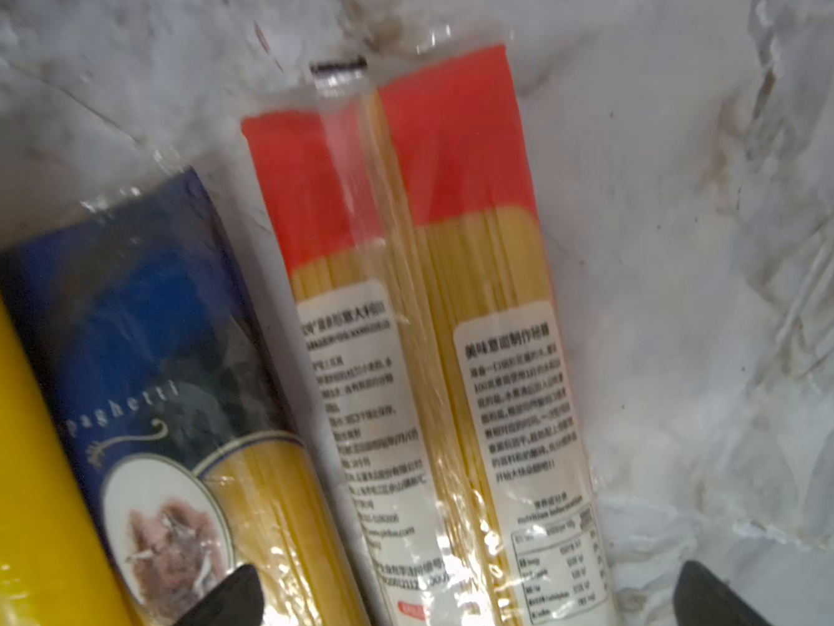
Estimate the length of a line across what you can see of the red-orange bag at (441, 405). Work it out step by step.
Actual span ≈ 7.8 cm
Endpoints: (332, 428), (567, 380)
Span in pixels = √((567 - 332)² + (428 - 380)²) = 240 px
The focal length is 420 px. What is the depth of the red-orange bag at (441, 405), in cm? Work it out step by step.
Depth = focal length · actual span / span in pixels = 420 · 7.8 / 240 = 13.7 cm
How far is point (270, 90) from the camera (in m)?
0.146
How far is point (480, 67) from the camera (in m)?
0.129
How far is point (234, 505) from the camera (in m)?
0.135
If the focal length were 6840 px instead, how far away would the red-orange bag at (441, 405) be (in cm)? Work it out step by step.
Depth = focal length · actual span / span in pixels = 6840 · 7.8 / 240 = 222.3 cm
